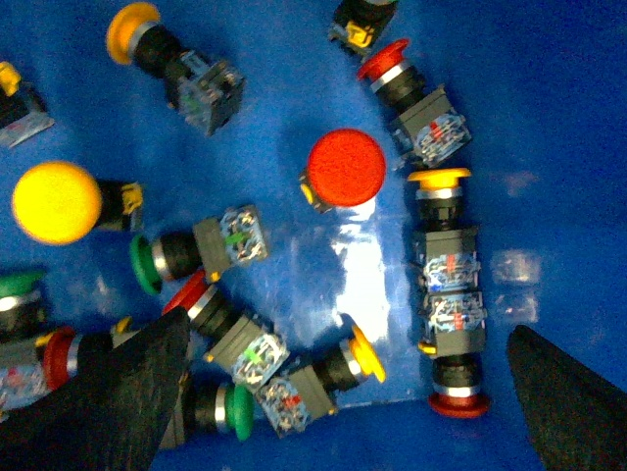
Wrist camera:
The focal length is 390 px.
**If this image were mirrored top-to-bottom, would the red cap near 346,169 then be to the left or right of the yellow cap near 57,202?**
Right

**If I add a logo on one half, which half keeps it off the yellow cap near 57,202, left or right?**
Right

**Sorting by position in the frame with the highest in the image listed first, which of the red cap near 346,169 or the yellow button near 367,353 comes first?**
The red cap

